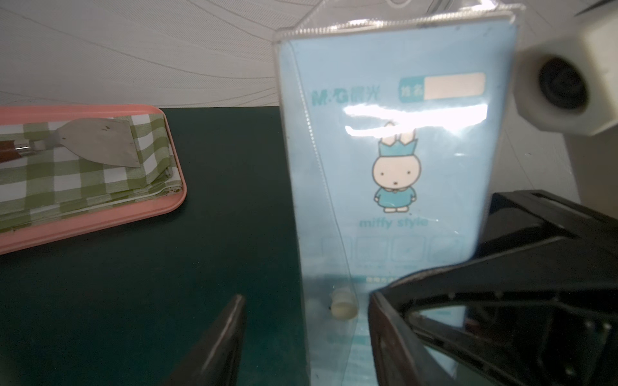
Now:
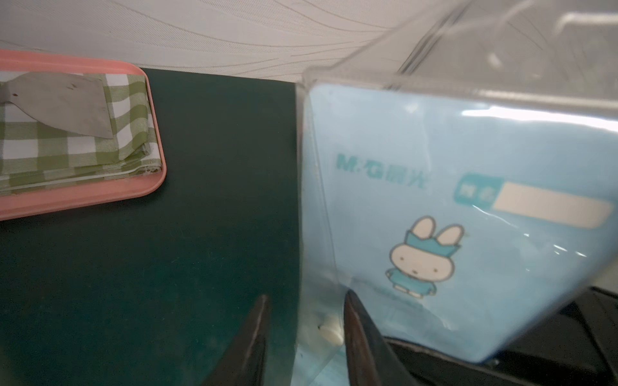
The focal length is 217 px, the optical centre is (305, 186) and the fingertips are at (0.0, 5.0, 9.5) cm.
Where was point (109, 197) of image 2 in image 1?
[140, 216]
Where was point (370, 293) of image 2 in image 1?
[368, 231]
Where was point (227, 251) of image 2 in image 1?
[244, 255]
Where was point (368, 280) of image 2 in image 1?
[363, 219]
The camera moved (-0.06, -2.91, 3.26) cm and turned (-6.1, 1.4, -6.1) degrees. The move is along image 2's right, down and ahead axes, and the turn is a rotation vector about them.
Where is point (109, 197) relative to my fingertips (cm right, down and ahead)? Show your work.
Same point in image 1: (140, 216)
Lens distortion: small
Without the rotation = (140, 216) rotated by (6.1, -1.4, 6.1) degrees = (131, 175)
Shift in x = 131 − 109 = 22 px
Pixels from centre = 131 − 305 = -174 px
Depth = (focal length × move right − pixels from centre × move ahead) ÷ shift = (217 × (-0.06) − (-174) × 3.26) ÷ 22 = (-13.02 − (-567.24)) ÷ 22 = 554.22 ÷ 22 = 25.2 cm
Right of the camera = (x − centre x) × depth ÷ focal length = (109 − 305) × 25.2 ÷ 217 = -22.8 cm
Down from the camera = (y − centre y) × depth ÷ focal length = (197 − 186) × 25.2 ÷ 217 = 1.3 cm
From the fingertips = (right, down, depth) − fingertips = (-22.8, 1.3, 25.2) − (0.0, 5.0, 9.5) = (-22.8, -3.7, 15.7) cm
If I closed now, would that point be between the fingertips? no
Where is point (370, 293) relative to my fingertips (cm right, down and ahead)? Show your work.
Same point in image 1: (368, 231)
Lens distortion: small
Without the rotation = (368, 231) rotated by (6.1, -1.4, 6.1) degrees = (357, 213)
Shift in y = 213 − 293 = -80 px
Pixels from centre = 213 − 186 = 27 px
Depth = (focal length × move down − pixels from centre × move ahead) ÷ shift = (217 × (-2.91) − 27 × 3.26) ÷ (-80) = (-631.47 − 88.02) ÷ (-80) = -719.49 ÷ (-80) = 9.0 cm
Right of the camera ≈ 2.7 cm
Down from the camera ≈ 4.2 cm
From the fingertips = (right, down, depth) − fingertips = (2.7, 4.2, 9.0) − (0.0, 5.0, 9.5) = (2.7, -0.8, -0.5) cm
If I closed now, would that point be between the fingertips? maybe
